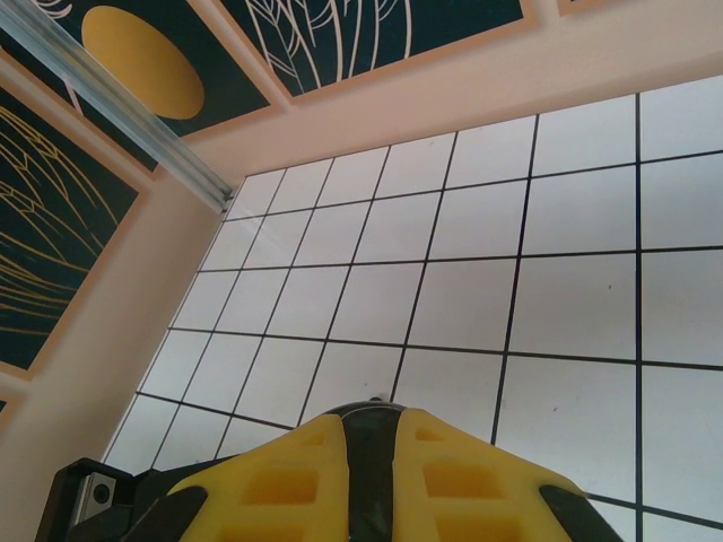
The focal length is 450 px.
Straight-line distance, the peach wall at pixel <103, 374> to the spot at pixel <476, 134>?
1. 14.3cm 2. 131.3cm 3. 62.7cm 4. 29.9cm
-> 3. 62.7cm
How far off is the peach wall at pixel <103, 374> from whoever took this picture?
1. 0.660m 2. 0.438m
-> 1. 0.660m
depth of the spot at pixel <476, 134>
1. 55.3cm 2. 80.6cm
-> 1. 55.3cm
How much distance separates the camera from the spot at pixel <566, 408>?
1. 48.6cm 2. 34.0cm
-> 2. 34.0cm
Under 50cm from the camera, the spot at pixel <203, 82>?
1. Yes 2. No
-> 2. No
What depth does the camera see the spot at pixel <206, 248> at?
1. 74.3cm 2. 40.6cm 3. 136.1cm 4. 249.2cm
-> 1. 74.3cm
